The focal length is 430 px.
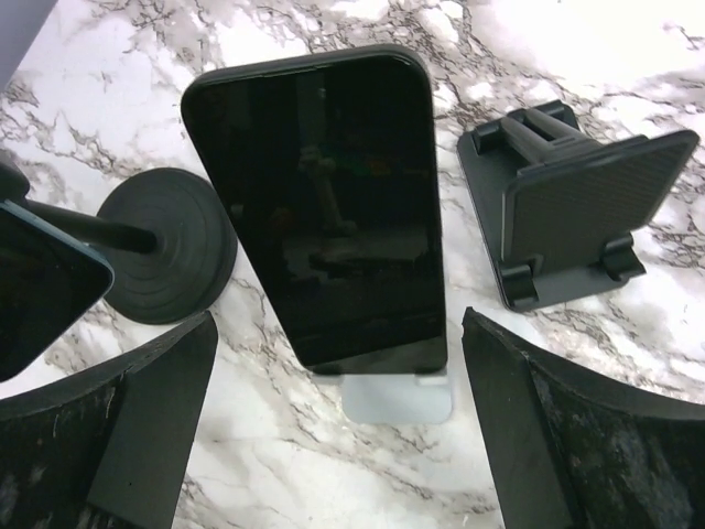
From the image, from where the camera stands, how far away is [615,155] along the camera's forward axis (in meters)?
0.152

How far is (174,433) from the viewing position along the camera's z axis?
11.5 centimetres

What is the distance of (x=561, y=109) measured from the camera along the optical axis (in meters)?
0.237

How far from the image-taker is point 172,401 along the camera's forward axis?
11.4cm

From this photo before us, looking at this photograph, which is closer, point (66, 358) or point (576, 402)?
point (576, 402)

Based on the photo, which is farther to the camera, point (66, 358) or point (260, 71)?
point (66, 358)

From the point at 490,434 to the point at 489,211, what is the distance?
16.3 cm

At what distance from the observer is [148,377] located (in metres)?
0.101

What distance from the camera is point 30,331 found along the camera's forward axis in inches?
6.72

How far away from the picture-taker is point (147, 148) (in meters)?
0.325

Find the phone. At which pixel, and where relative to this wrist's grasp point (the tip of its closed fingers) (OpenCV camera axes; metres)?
[320,209], offset (-0.006, -0.038, -0.007)

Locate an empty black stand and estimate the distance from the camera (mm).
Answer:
(578,203), 173 mm

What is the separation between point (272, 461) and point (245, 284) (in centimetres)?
11.7

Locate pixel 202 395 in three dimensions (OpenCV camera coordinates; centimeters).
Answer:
(-4.9, 4.1, 13.7)

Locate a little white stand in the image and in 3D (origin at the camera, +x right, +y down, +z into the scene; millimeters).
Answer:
(396,398), at (24, 79, 259)

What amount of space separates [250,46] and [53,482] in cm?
31.5

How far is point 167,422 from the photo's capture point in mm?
111

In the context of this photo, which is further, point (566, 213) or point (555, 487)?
point (566, 213)

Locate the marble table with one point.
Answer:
(616, 66)

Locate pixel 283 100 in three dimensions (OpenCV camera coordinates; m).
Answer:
(-0.019, -0.045, 0.116)

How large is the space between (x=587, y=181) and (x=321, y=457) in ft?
0.717
